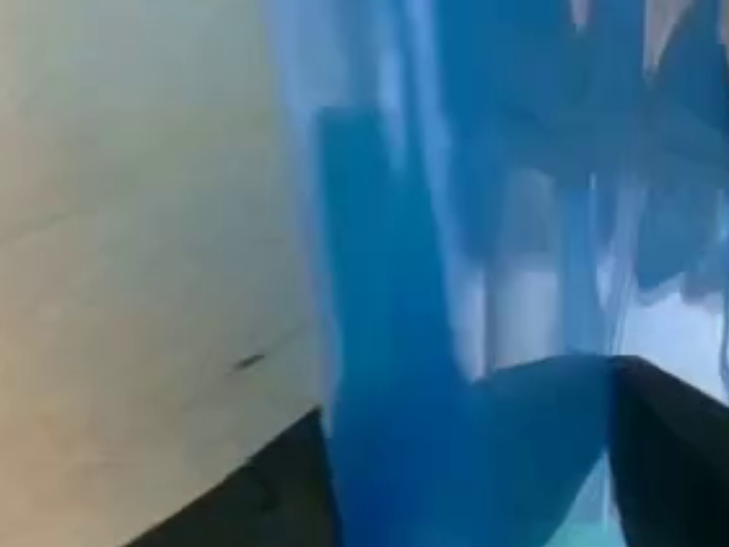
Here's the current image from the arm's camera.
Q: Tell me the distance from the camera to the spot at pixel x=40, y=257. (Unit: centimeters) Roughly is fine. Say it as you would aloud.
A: nine centimetres
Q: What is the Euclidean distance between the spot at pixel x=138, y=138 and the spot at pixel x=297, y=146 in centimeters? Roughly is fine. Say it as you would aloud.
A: two centimetres
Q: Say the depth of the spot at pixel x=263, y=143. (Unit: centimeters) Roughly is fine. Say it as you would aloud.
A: eleven centimetres
